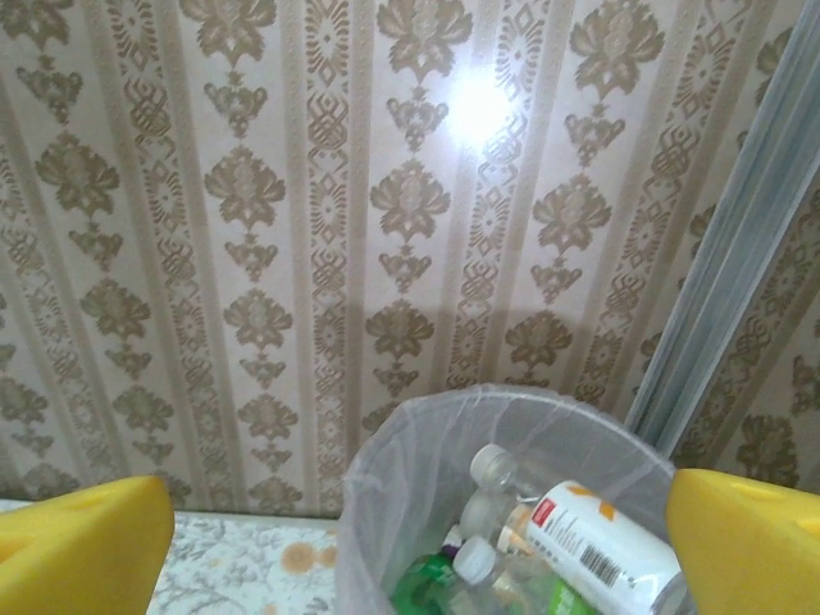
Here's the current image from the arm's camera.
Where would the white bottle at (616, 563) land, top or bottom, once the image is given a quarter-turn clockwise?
bottom
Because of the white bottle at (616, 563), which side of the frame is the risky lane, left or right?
right
